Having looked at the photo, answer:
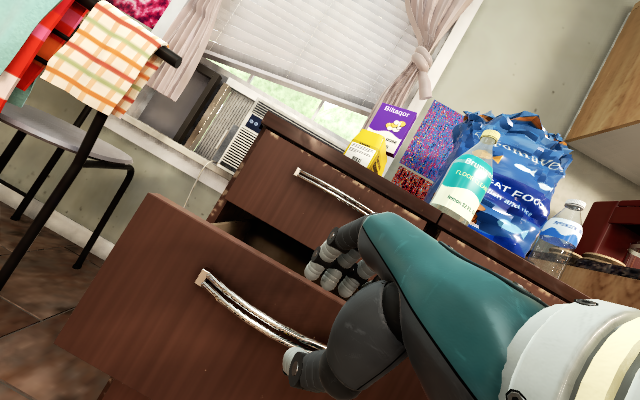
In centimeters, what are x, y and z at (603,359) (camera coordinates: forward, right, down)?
(4.4, 5.2, 3.0)

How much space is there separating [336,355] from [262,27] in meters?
1.372

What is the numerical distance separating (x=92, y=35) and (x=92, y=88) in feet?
0.373

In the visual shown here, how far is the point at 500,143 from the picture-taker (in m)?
0.730

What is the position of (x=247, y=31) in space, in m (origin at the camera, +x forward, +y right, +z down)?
(1.113, -0.343, -0.797)

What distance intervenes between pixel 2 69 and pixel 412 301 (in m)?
0.831

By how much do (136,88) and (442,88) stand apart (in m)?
1.161

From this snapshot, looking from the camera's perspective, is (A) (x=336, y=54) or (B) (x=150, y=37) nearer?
(B) (x=150, y=37)

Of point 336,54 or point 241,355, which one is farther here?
point 336,54

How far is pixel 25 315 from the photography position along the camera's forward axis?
24.29 inches

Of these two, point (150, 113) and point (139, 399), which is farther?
point (150, 113)

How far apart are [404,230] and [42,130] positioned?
2.816 feet

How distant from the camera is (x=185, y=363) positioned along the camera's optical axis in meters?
0.228

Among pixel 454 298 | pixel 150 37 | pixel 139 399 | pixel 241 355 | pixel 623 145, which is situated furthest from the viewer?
pixel 623 145

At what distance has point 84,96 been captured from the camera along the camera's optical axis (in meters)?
0.519

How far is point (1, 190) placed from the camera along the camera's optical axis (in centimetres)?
98.4

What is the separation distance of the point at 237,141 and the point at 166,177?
1.171 feet

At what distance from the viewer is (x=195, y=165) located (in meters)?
1.016

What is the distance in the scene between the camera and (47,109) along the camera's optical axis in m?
1.019

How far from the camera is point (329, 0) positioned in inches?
43.80

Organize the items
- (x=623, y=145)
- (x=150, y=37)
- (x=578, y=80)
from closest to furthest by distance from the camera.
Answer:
(x=150, y=37) < (x=623, y=145) < (x=578, y=80)

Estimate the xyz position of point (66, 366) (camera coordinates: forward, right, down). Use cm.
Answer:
(56.0, -60.3, 39.6)

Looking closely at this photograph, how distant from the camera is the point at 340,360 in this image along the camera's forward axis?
0.318 feet
